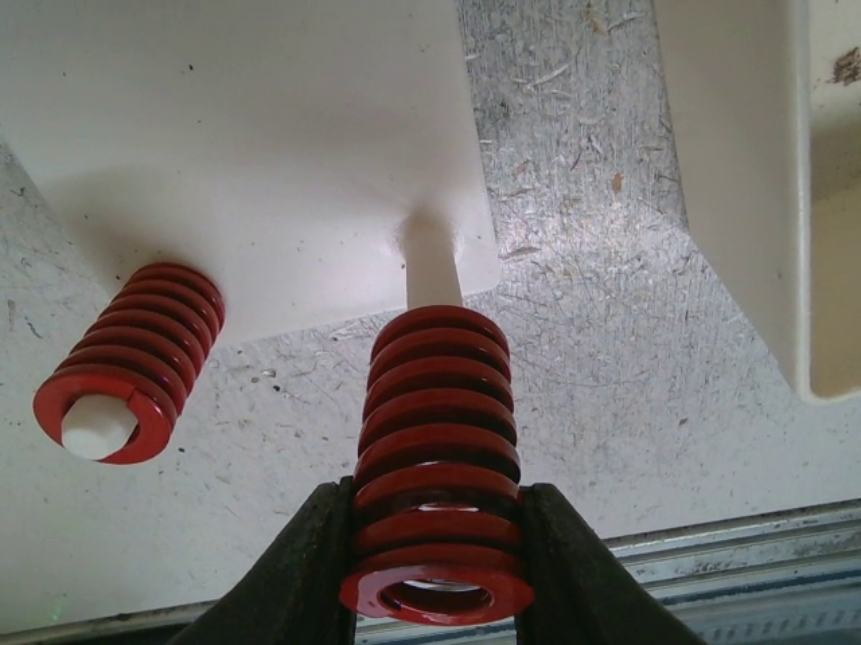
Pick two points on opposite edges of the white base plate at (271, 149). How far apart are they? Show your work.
True span ≈ 12.2 cm
Edge pixels: (27, 172), (482, 172)
Span in the image = 482 - 27 = 455 px
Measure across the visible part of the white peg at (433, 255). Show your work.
True span ≈ 1.4 cm
Edge pixels: (405, 259), (454, 253)
Span in the image = √((454 - 405)² + (259 - 253)²) = 49 px
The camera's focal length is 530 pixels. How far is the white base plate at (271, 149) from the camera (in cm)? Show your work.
Distance from the camera = focal length × true span / span in the image = 530 × 12.2 / 455 = 14.2 cm
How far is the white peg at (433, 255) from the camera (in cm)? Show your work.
Distance from the camera = focal length × true span / span in the image = 530 × 1.4 / 49 = 15.1 cm
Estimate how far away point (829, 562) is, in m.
0.29
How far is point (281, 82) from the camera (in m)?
0.13
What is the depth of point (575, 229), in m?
0.17
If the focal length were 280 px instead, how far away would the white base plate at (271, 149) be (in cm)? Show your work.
Distance from the camera = focal length × true span / span in the image = 280 × 12.2 / 455 = 7.5 cm
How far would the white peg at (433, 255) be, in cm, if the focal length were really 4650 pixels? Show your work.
Distance from the camera = focal length × true span / span in the image = 4650 × 1.4 / 49 = 132.9 cm
